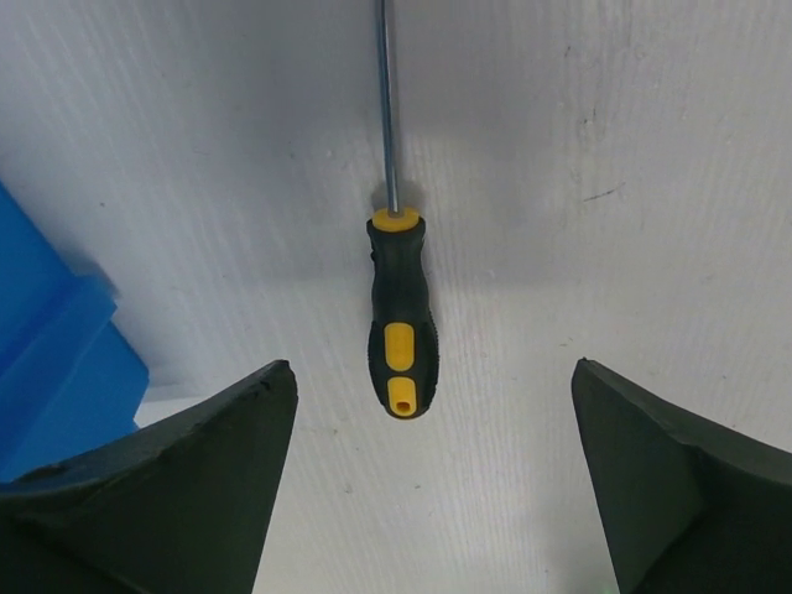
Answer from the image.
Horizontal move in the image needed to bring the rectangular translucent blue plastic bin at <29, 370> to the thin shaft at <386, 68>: right.
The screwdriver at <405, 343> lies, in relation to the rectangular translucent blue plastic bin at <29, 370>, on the right side of it in the image.
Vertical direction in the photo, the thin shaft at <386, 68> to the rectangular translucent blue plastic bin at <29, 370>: down.
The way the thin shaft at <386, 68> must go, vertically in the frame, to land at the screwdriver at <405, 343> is down.
